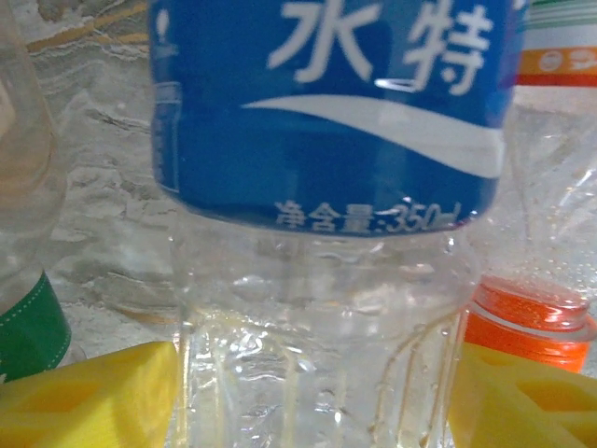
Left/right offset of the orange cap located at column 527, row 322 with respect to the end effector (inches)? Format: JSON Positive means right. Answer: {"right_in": 2.0}
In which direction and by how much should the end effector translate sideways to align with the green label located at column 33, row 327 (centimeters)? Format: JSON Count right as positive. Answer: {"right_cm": -5.8}
